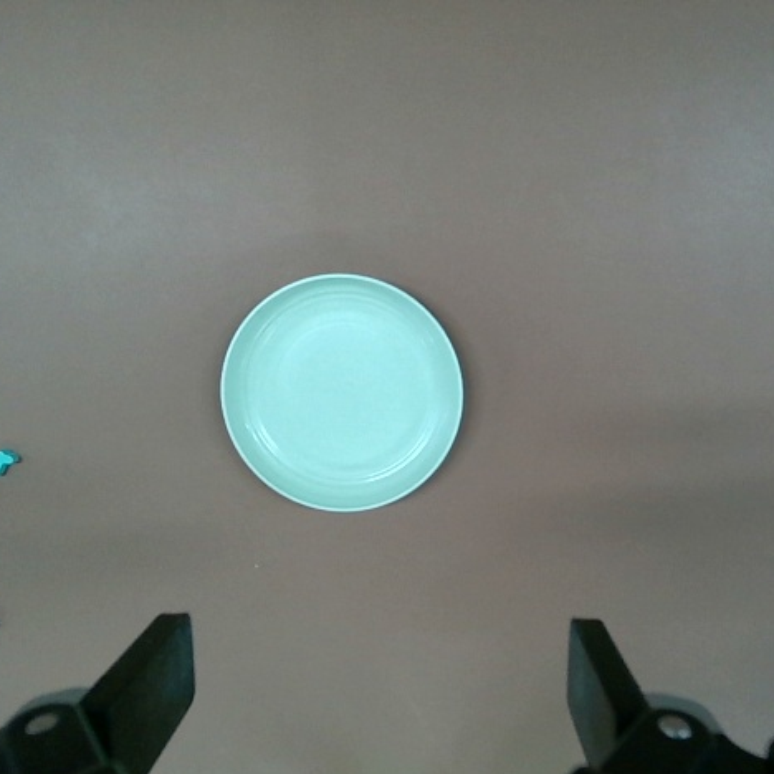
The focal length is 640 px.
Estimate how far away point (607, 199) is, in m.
0.523
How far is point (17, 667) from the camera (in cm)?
60.0
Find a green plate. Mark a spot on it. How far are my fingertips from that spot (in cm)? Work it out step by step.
Where the fingertips would meet: pixel (387, 632), depth ≈ 16.4 cm
Green plate: pixel (341, 392), depth ≈ 54.5 cm
Forward = object depth − fingertip depth = 54.5 − 16.4 = 38.1 cm
Right of the fingertips ≈ -6.4 cm
Down from the fingertips ≈ -6.5 cm
Distance = √(forward² + right² + down²) = √(38.1² + (-6.4)² + (-6.5)²) = 39.2 cm
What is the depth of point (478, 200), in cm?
52.3
